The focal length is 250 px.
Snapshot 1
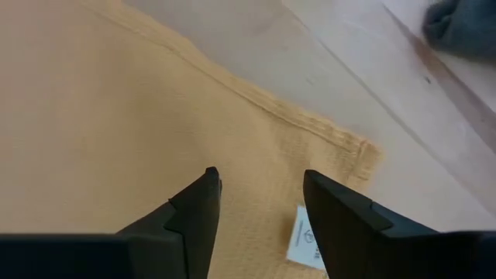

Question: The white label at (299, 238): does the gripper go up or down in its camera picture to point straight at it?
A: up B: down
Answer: B

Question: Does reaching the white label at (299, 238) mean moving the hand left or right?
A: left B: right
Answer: B

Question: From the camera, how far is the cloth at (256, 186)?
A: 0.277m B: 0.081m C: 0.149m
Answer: C

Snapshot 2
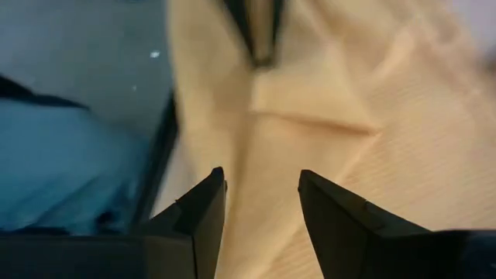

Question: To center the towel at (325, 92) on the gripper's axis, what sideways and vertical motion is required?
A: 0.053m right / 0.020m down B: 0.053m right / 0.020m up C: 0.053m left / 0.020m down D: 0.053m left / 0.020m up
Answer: B

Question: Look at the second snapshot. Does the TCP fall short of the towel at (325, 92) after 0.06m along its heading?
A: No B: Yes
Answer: B

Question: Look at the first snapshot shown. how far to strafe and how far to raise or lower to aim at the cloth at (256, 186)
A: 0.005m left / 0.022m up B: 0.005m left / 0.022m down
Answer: B

